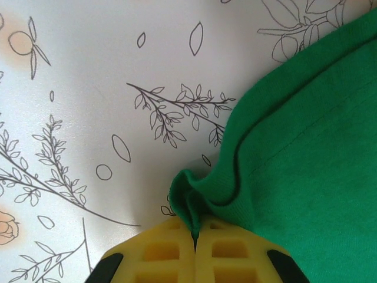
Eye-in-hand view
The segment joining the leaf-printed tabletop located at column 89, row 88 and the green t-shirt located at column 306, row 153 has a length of 8.2cm.
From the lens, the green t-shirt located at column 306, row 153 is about 8.8cm away.
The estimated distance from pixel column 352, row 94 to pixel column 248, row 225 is 6.2cm.
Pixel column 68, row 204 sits 8.6cm from the camera.
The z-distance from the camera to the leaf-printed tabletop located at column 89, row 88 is 7.5cm.
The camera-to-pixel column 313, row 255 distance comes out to 10.6cm.
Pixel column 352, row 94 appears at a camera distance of 8.3cm.
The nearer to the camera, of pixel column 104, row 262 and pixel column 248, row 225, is pixel column 104, row 262.
